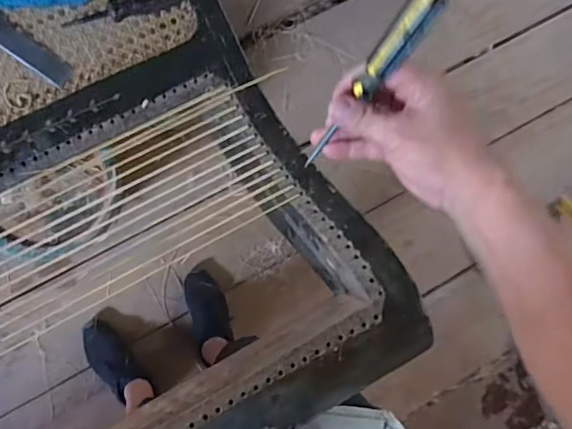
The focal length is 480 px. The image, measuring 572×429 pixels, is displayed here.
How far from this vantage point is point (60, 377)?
1.152 metres

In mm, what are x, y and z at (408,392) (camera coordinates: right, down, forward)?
(347, 536, 1469)

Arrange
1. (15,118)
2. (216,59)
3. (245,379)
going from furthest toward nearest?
(216,59) → (15,118) → (245,379)

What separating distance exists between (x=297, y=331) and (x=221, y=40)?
12.66 inches

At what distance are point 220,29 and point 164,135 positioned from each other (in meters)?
0.128

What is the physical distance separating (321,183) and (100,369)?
2.947 feet

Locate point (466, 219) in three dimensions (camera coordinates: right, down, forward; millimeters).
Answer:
(129, 6, 390)

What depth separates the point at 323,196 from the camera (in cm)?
50.2

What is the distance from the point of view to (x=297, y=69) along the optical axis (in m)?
1.362

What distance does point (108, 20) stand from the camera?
48.0 cm

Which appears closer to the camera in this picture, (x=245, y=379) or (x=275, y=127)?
(x=245, y=379)

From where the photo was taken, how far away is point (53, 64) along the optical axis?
0.461 m

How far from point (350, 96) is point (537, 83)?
1.434 m

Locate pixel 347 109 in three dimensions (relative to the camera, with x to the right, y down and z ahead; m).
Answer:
(0.045, -0.084, 0.412)

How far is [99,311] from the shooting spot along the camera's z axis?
3.753 ft

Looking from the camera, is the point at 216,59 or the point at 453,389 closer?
the point at 216,59

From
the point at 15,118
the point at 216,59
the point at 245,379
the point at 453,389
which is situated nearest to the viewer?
the point at 245,379

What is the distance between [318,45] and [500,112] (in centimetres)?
60.6

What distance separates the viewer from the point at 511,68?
161.3 cm

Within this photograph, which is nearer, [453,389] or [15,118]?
[15,118]

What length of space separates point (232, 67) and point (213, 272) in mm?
794

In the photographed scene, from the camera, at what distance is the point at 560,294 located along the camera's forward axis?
1.167 ft

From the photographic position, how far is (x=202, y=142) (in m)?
0.530
